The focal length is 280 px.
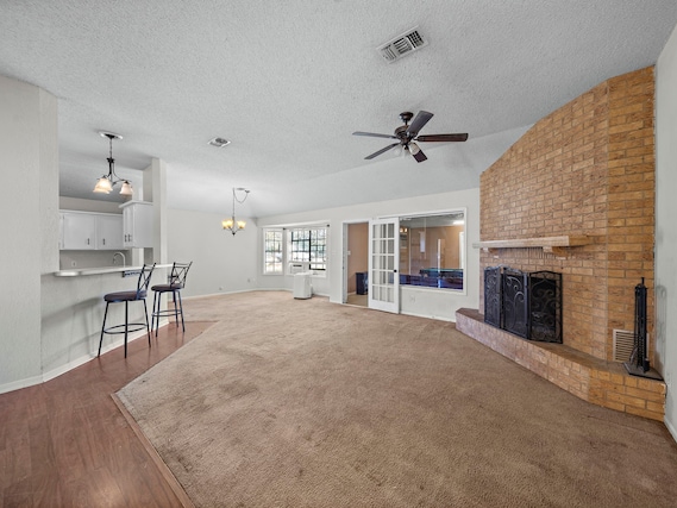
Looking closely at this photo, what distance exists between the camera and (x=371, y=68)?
2.28 m

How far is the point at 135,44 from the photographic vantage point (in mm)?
2089

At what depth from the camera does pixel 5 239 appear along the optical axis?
2583 millimetres

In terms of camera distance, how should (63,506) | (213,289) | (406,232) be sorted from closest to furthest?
(63,506)
(406,232)
(213,289)

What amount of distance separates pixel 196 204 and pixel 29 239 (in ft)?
16.3

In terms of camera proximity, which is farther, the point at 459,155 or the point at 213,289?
the point at 213,289

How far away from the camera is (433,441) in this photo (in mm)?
1783

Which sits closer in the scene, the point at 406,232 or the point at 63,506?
the point at 63,506

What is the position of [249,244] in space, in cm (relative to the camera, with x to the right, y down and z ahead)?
(-281, -30, 897)

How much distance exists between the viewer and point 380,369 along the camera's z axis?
2940mm

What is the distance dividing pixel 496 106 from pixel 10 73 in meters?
4.50

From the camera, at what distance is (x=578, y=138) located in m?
2.59

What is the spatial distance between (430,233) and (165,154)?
16.8 feet

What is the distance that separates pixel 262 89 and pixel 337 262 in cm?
484

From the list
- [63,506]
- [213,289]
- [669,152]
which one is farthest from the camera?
[213,289]

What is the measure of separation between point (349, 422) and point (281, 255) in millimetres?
7342

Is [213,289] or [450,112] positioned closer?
[450,112]

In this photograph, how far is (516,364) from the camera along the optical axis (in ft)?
9.69

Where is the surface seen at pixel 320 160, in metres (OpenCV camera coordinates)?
(-0.28, -1.57, 4.64)

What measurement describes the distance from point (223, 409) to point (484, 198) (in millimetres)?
4443

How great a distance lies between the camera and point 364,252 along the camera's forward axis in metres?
8.64

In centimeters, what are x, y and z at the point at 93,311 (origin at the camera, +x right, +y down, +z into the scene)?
(-287, 67, 340)

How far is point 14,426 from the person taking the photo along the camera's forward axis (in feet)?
6.72
